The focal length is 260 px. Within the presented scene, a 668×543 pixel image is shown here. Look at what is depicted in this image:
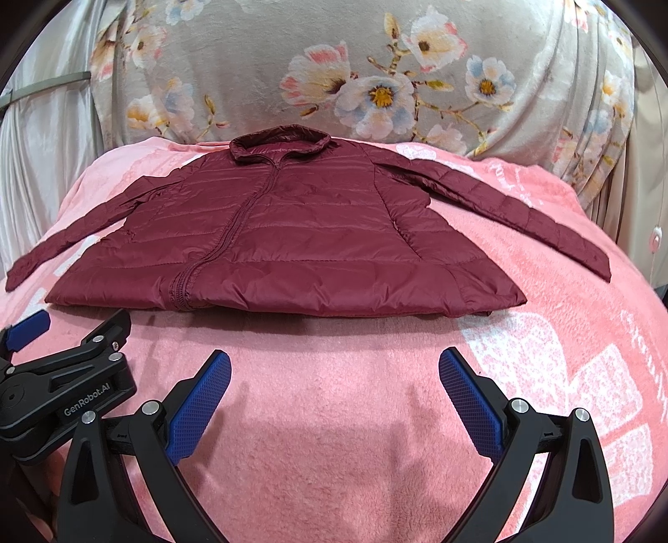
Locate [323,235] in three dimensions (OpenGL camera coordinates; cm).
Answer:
(-1.1, 4.2, -23.4)

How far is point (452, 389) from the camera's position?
9.6 cm

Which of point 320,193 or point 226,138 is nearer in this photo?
point 320,193

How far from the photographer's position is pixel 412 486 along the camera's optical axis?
0.323 ft

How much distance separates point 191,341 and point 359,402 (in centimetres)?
13.0

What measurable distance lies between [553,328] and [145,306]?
0.351m

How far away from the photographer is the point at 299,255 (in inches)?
8.14

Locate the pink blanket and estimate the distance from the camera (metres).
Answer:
(542, 355), 0.154 metres

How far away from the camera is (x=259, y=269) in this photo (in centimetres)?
17.4

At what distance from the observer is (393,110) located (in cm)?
56.9

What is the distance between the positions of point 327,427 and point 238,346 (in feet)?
0.278

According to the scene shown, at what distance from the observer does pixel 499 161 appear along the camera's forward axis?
58.9cm

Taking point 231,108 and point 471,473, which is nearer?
point 471,473

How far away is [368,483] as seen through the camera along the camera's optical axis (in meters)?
0.102

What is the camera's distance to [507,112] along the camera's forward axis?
1.621ft

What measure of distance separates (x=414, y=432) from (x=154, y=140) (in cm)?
94.2

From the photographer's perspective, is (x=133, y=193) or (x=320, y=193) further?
(x=133, y=193)

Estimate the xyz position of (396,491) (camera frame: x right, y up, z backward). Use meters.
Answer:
(0.031, -0.109, -0.097)
